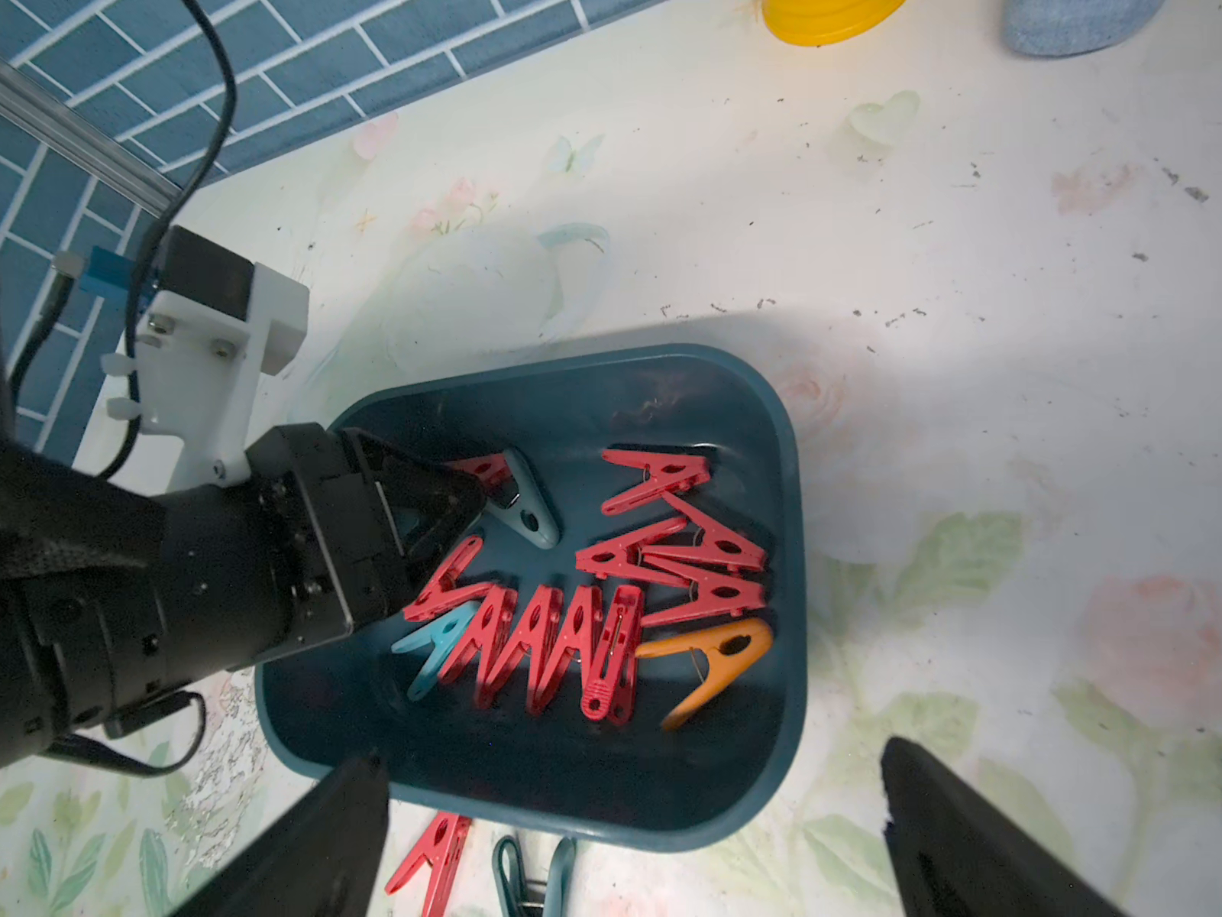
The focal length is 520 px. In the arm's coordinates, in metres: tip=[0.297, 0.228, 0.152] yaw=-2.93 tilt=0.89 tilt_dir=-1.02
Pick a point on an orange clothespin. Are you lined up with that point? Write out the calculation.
Orange clothespin: pixel (716, 641)
Where the gripper would land if it went straight down: (749, 724)
Gap right in the picture: about -0.010 m
Gap up in the picture: about 0.031 m
Picture right, in the arm's axes = (cos(yaw), sin(yaw)) = (cos(-2.93), sin(-2.93)) = (-0.978, -0.210)
Picture up, in the arm's axes = (-sin(yaw), cos(yaw)) = (0.210, -0.978)
Move = gap right * picture right + gap up * picture up = -0.010 * (-0.978, -0.210) + 0.031 * (0.210, -0.978) = (0.016, -0.028) m
Target = tip + move = (0.297, 0.228) + (0.016, -0.028) = (0.313, 0.200) m
Distance to move = sqrt(0.016^2 + (-0.028)^2) = 0.032 m
Lined up (within 0.02 m)? 0.032 >= 0.02, so no
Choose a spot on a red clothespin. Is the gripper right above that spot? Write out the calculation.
Red clothespin: pixel (676, 472)
Where the gripper would land if it went straight down: (749, 724)
Gap right in the picture: about -0.026 m
Gap up in the picture: about 0.106 m
Picture right, in the arm's axes = (cos(yaw), sin(yaw)) = (cos(-2.93), sin(-2.93)) = (-0.978, -0.210)
Picture up, in the arm's axes = (-sin(yaw), cos(yaw)) = (0.210, -0.978)
Move = gap right * picture right + gap up * picture up = -0.026 * (-0.978, -0.210) + 0.106 * (0.210, -0.978) = (0.048, -0.098) m
Target = tip + move = (0.297, 0.228) + (0.048, -0.098) = (0.345, 0.130) m
Distance to move = sqrt(0.048^2 + (-0.098)^2) = 0.109 m
Lined up (within 0.02 m)? 0.109 >= 0.02, so no
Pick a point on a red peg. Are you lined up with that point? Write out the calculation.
Red peg: pixel (467, 594)
Where the gripper would land if it went straight down: (749, 724)
Gap right in the picture: about -0.142 m
Gap up in the picture: about 0.055 m
Picture right, in the arm's axes = (cos(yaw), sin(yaw)) = (cos(-2.93), sin(-2.93)) = (-0.978, -0.210)
Picture up, in the arm's axes = (-sin(yaw), cos(yaw)) = (0.210, -0.978)
Move = gap right * picture right + gap up * picture up = -0.142 * (-0.978, -0.210) + 0.055 * (0.210, -0.978) = (0.150, -0.024) m
Target = tip + move = (0.297, 0.228) + (0.150, -0.024) = (0.447, 0.204) m
Distance to move = sqrt(0.150^2 + (-0.024)^2) = 0.152 m
Lined up (within 0.02 m)? 0.152 >= 0.02, so no
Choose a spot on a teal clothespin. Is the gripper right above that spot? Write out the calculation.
Teal clothespin: pixel (441, 632)
Where the gripper would land if it went straight down: (749, 724)
Gap right in the picture: about -0.156 m
Gap up in the picture: about 0.038 m
Picture right, in the arm's axes = (cos(yaw), sin(yaw)) = (cos(-2.93), sin(-2.93)) = (-0.978, -0.210)
Picture up, in the arm's axes = (-sin(yaw), cos(yaw)) = (0.210, -0.978)
Move = gap right * picture right + gap up * picture up = -0.156 * (-0.978, -0.210) + 0.038 * (0.210, -0.978) = (0.161, -0.004) m
Target = tip + move = (0.297, 0.228) + (0.161, -0.004) = (0.458, 0.224) m
Distance to move = sqrt(0.161^2 + (-0.004)^2) = 0.161 m
Lined up (within 0.02 m)? 0.161 >= 0.02, so no
